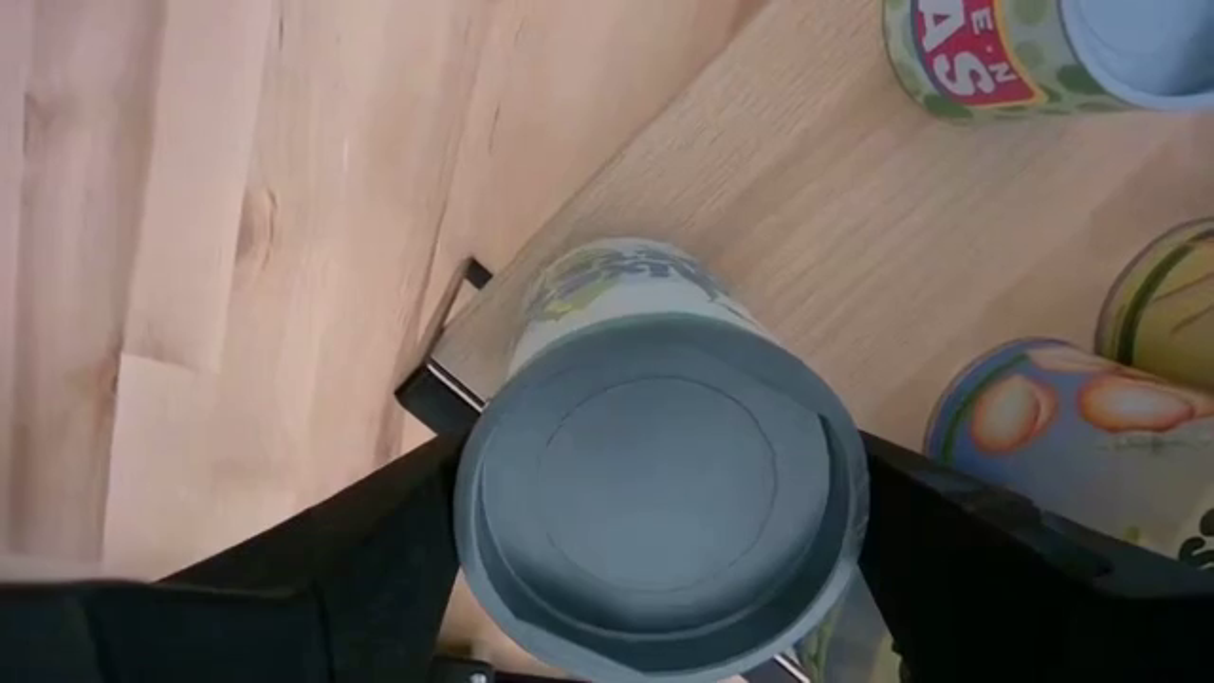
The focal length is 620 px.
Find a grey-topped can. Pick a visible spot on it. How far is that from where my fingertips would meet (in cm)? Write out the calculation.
Where the fingertips would meet: pixel (664, 452), depth: about 10.9 cm
Grey-topped can: pixel (655, 499), depth: about 10.0 cm
Forward = object depth - fingertip depth = 10.0 - 10.9 = -0.9 cm
Right of the fingertips: about -0.2 cm
Down from the fingertips: about 0.6 cm
Total distance = sqrt(forward^2 + right^2 + down^2) = sqrt((-0.9)^2 + (-0.2)^2 + 0.6^2) = 1.1 cm
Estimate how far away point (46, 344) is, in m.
0.29
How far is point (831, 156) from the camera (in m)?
0.17
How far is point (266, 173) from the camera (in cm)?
28.8
